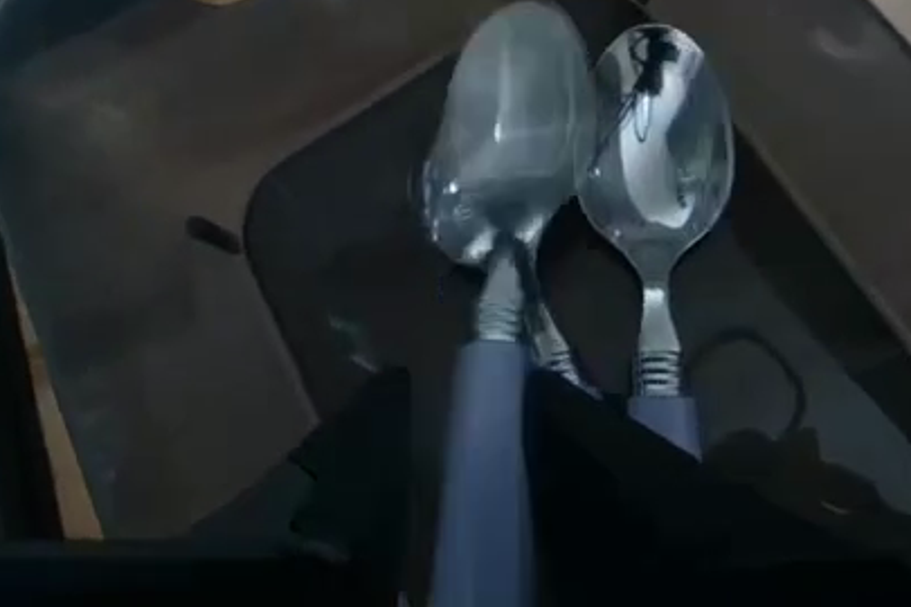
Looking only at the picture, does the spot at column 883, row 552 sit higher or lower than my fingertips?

lower

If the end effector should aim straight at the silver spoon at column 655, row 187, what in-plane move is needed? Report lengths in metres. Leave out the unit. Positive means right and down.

0.040, -0.023

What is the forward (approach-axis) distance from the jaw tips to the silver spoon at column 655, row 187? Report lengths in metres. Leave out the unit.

0.050

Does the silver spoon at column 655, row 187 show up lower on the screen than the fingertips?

no

